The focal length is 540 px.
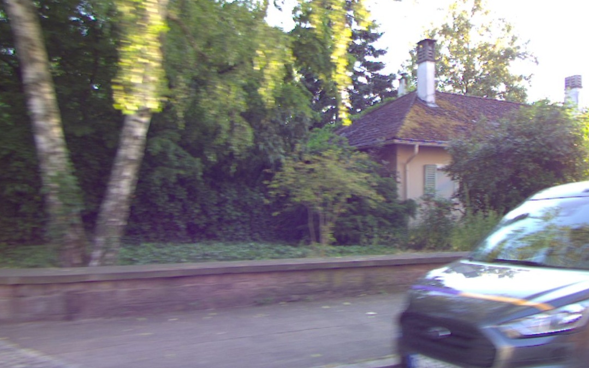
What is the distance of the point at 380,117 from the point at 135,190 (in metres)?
10.7

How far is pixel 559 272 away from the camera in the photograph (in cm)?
346

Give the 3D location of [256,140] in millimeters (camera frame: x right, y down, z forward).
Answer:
(-1023, -1118, 14662)

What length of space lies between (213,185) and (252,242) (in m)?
3.33

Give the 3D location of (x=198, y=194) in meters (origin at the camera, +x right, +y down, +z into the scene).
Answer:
(-2.56, 0.28, 14.58)

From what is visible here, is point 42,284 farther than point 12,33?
No

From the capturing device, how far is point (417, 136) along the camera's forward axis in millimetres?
17471

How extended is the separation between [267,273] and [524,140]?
8.74m

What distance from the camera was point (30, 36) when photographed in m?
7.15

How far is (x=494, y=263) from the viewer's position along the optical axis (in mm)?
4068

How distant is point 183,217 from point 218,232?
100 centimetres

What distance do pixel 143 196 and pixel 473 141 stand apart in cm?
951

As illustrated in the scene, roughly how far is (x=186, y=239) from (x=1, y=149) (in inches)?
182

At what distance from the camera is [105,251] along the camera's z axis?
754 cm

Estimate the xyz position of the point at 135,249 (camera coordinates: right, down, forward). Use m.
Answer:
(-3.25, 1.28, 11.22)

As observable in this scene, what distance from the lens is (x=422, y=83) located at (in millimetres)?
21803

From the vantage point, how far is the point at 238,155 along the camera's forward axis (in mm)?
14396

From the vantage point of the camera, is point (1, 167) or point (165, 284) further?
point (1, 167)

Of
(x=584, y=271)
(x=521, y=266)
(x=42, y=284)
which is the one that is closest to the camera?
(x=584, y=271)

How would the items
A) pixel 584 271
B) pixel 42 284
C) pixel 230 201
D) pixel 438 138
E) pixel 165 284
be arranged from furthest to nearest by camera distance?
pixel 438 138
pixel 230 201
pixel 165 284
pixel 42 284
pixel 584 271

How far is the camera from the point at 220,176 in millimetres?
15249

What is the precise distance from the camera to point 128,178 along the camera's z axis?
7.59 m
